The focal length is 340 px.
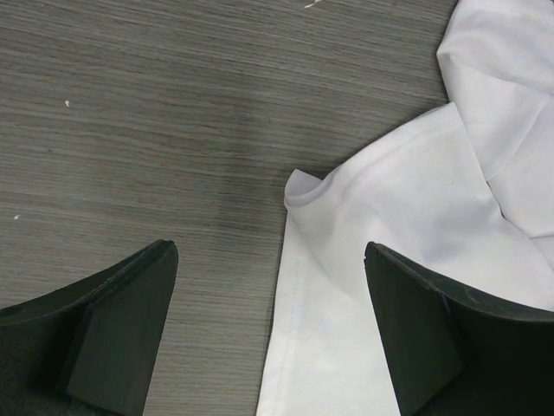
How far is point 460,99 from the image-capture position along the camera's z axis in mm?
212

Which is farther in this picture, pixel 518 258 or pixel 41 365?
pixel 518 258

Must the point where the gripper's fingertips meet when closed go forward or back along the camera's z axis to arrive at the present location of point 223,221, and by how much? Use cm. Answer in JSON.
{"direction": "forward", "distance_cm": 6.4}

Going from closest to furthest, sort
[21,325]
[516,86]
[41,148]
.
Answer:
[21,325]
[41,148]
[516,86]

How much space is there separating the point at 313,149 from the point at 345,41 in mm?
68

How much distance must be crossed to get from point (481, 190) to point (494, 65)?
0.262 feet

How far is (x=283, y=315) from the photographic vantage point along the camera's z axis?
8.91 inches

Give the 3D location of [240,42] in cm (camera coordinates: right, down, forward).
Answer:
(-2.2, -9.8, 19.9)

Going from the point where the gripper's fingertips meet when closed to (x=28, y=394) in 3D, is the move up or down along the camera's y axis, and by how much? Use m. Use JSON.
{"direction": "down", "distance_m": 0.016}

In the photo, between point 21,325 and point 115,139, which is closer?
point 21,325

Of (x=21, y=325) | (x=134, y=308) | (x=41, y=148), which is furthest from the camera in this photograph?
(x=41, y=148)

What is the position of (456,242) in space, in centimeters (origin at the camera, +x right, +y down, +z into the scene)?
(12.5, 2.2, 23.5)

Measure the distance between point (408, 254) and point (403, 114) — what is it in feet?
0.307

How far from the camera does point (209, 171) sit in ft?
0.680

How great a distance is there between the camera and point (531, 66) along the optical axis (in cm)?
21.5

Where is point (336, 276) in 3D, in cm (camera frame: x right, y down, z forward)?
(3.7, 4.2, 21.4)

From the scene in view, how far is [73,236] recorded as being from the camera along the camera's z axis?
0.201 metres

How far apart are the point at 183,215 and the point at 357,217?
0.348ft

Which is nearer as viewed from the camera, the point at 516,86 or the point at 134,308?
the point at 134,308

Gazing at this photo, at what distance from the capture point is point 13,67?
0.184m

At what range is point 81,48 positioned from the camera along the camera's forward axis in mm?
187

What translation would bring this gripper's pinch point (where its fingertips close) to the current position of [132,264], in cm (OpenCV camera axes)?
(-4.5, 0.0, -3.7)

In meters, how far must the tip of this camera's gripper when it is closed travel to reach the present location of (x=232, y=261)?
0.075

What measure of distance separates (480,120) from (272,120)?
13.3 centimetres

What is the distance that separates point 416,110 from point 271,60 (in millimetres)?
99

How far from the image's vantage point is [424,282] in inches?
3.76

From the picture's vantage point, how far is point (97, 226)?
203mm
